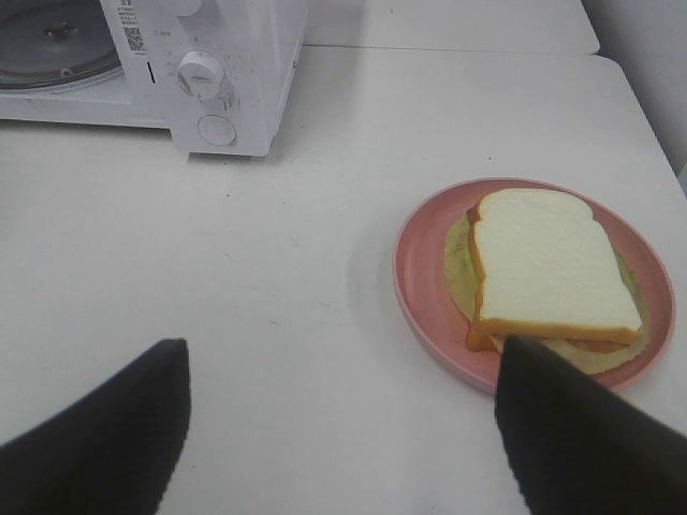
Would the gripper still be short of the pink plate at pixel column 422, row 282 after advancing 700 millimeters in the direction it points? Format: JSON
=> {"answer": false}
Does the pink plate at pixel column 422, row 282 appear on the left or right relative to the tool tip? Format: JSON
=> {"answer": "right"}
